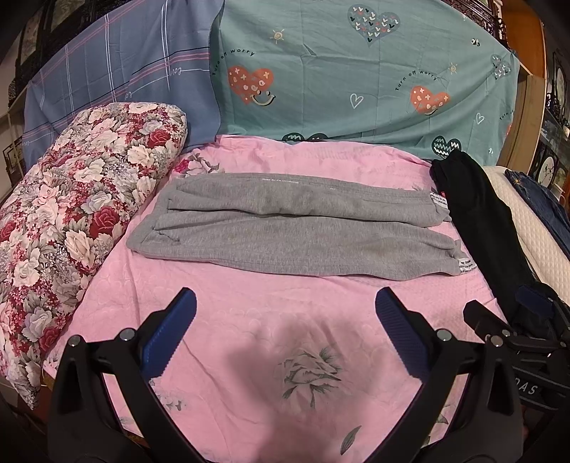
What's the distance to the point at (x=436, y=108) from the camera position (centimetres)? The camera's distance to the point at (x=436, y=108) comes out to 52.2 centimetres.
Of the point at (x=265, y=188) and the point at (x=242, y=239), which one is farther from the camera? Looking at the point at (x=242, y=239) and the point at (x=265, y=188), the one further back is the point at (x=265, y=188).
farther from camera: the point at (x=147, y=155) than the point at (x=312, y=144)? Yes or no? no
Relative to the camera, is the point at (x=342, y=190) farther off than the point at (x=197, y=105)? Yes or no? no
